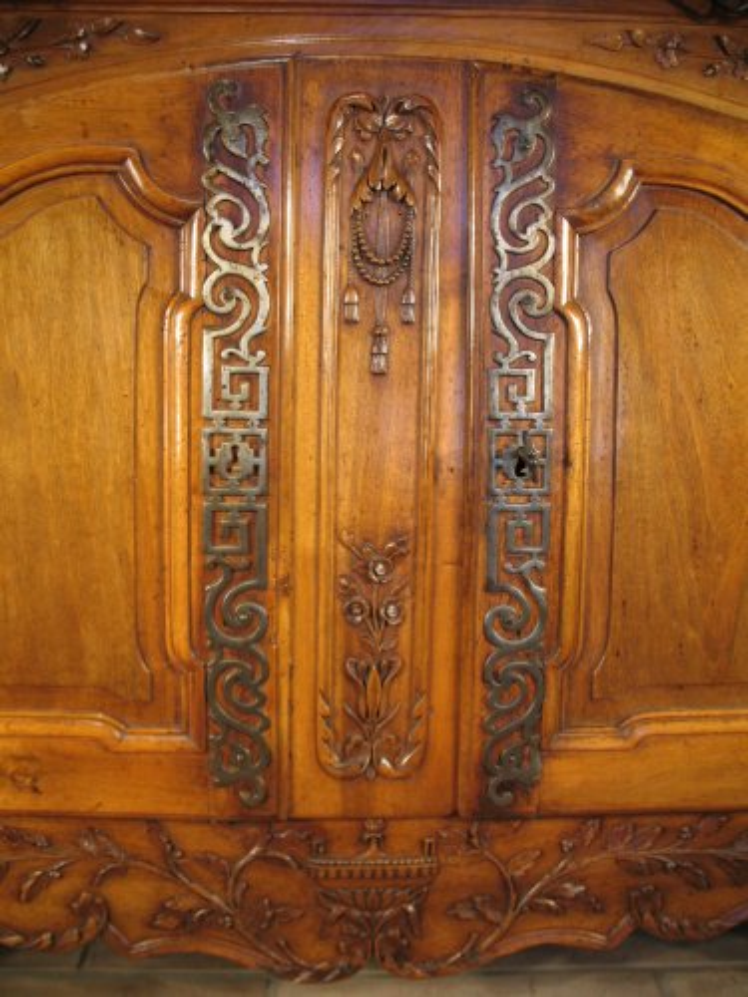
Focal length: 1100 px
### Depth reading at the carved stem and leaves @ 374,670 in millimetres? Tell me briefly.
Close to 881 mm.

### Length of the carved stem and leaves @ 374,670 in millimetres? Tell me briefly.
It's 185 mm long.

